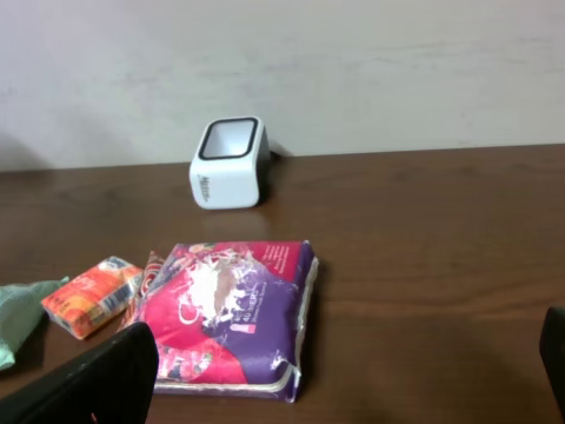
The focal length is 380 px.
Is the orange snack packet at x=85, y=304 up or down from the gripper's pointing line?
Down
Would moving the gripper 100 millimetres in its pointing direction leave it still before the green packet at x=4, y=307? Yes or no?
Yes
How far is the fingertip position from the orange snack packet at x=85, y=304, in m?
0.318 metres
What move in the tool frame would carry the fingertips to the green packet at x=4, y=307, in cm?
Left by 28.0 centimetres, then down by 13.3 centimetres, then forward by 17.8 centimetres
